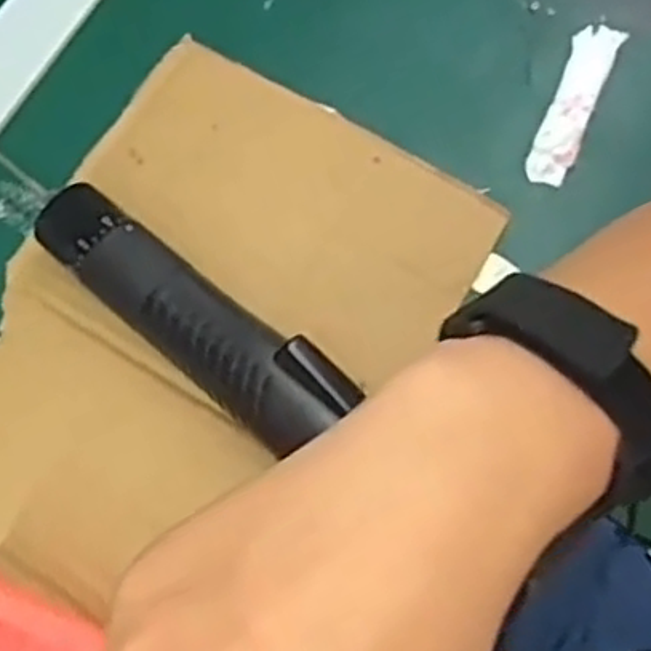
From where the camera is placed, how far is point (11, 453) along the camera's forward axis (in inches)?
16.36

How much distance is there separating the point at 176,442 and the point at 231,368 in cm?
4.6

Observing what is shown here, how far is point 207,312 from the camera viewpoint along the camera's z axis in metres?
0.397

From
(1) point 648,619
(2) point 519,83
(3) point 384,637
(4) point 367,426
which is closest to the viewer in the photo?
(3) point 384,637

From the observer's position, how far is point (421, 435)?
252 millimetres

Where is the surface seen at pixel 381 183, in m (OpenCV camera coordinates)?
(0.025, -0.065, 0.435)

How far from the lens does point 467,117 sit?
1.509ft

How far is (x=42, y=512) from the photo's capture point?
1.334 feet

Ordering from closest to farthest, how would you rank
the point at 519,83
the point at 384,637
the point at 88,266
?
the point at 384,637 → the point at 88,266 → the point at 519,83

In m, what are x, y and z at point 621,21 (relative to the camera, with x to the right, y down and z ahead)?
(0.148, -0.151, 0.464)

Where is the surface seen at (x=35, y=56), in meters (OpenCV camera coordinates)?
(-0.142, -0.132, 0.469)

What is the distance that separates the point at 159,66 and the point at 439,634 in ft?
1.042

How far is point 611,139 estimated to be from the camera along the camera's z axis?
451 mm

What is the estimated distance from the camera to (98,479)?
41.1cm

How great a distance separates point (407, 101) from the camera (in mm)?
466

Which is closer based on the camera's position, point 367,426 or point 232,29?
point 367,426

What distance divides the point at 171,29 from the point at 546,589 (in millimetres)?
367

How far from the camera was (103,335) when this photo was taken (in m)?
0.427

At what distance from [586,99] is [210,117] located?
178mm

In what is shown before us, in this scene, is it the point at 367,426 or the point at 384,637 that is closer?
the point at 384,637

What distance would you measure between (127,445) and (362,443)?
0.186m

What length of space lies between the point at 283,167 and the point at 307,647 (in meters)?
0.259

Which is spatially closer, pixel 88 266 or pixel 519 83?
pixel 88 266
